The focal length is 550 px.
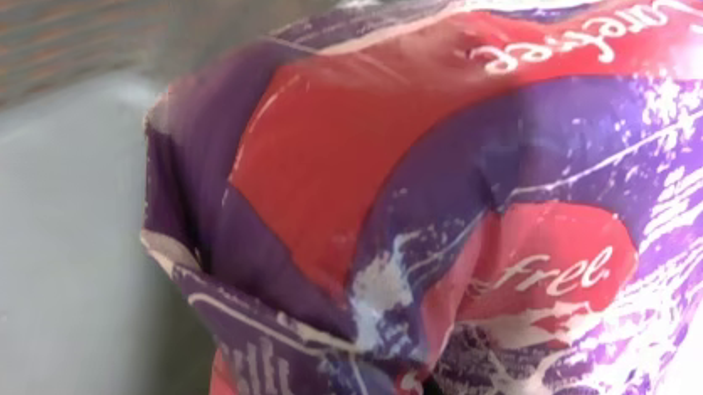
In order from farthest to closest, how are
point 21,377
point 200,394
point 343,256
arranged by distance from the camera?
point 200,394 > point 21,377 > point 343,256

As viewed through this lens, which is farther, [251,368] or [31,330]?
[31,330]

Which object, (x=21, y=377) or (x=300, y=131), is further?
(x=21, y=377)

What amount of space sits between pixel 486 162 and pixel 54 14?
0.933 ft

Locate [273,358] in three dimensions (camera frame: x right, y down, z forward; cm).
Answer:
(-0.9, 1.8, 6.3)

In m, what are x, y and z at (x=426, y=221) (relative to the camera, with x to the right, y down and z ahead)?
(0.009, 0.003, 0.064)

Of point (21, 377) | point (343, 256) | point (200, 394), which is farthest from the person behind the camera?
point (200, 394)

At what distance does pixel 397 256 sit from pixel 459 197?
1.0 centimetres

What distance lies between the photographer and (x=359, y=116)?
66 mm

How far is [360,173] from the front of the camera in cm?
6.3

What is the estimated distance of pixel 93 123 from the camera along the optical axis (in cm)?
38.8

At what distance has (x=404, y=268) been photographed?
6.4 cm

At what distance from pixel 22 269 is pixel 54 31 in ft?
0.518

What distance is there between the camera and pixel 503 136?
0.219 ft

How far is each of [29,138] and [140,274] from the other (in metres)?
0.120

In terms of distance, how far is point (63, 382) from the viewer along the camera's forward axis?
0.345m

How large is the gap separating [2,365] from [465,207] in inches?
14.34

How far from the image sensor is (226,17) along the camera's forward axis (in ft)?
1.083

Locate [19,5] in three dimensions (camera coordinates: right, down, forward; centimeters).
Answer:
(-15.8, -9.1, 25.1)

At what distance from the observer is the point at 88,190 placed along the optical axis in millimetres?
379

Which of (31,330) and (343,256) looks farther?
(31,330)

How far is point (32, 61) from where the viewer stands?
12.06 inches

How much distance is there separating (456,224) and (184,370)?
369 millimetres
